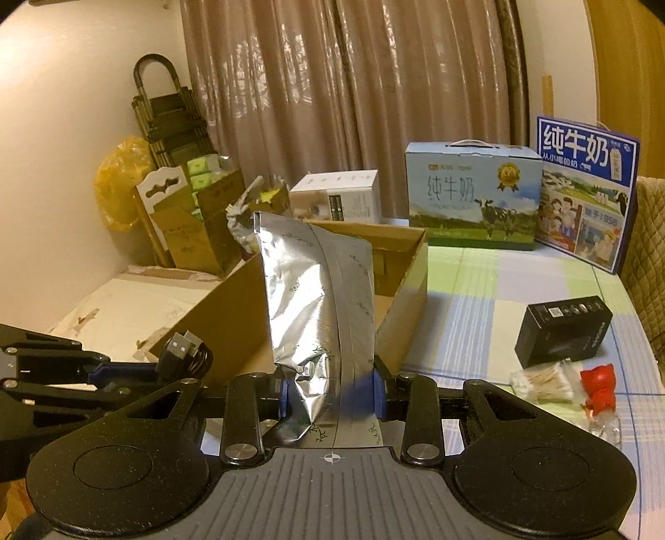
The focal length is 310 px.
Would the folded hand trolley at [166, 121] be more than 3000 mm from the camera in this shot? no
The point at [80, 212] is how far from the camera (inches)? 45.3
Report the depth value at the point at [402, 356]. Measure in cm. 37.9
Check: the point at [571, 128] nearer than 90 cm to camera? yes
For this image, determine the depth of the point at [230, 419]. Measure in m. 0.068
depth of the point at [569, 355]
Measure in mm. 313
